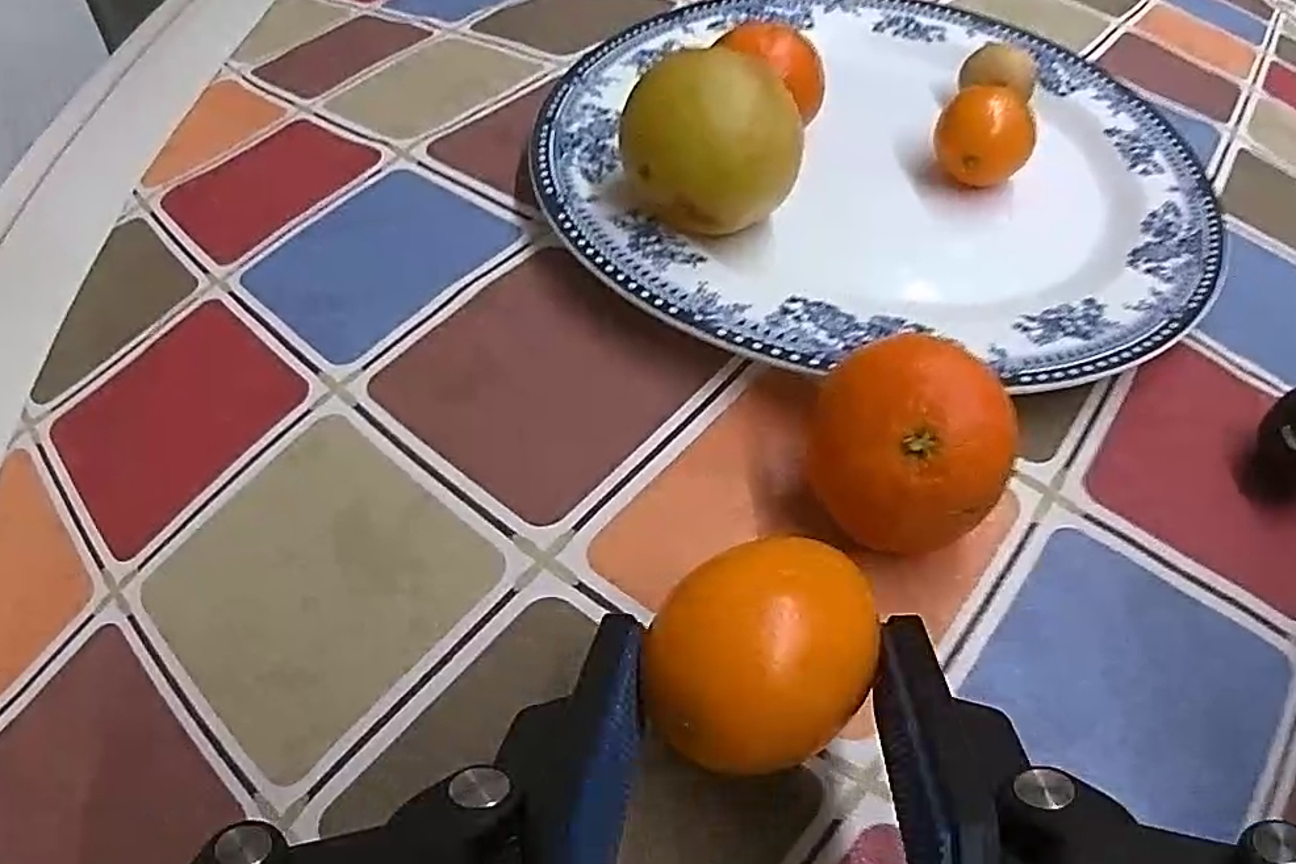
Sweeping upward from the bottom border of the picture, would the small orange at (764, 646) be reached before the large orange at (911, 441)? yes
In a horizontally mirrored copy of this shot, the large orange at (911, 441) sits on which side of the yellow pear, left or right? left
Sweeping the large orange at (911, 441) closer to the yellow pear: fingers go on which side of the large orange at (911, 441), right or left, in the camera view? right
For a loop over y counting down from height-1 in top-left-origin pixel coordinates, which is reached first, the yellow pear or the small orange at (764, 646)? the small orange
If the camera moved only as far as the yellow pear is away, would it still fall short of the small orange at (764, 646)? no
